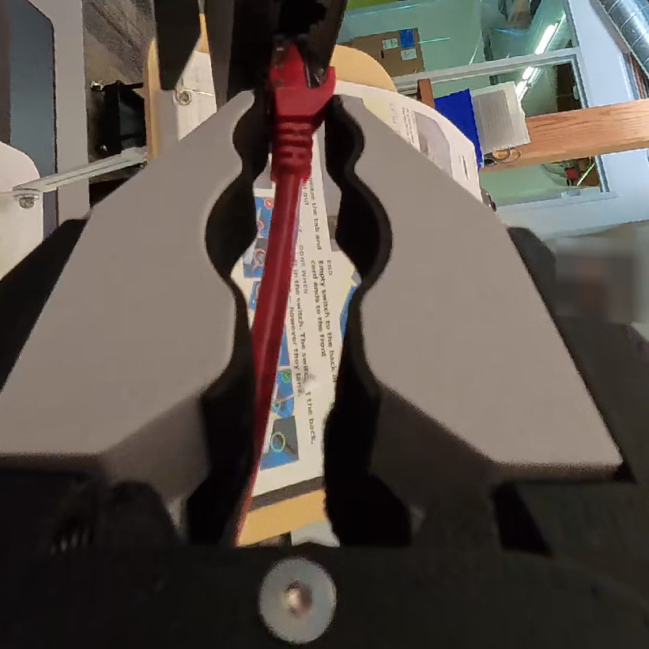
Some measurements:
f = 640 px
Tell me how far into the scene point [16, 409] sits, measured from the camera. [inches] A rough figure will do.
About 3 in.

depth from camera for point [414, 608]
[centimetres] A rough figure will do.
6 cm.

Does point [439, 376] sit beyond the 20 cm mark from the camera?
No.

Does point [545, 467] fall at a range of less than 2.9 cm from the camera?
No.

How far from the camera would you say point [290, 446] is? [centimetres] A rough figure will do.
Close to 43 cm.

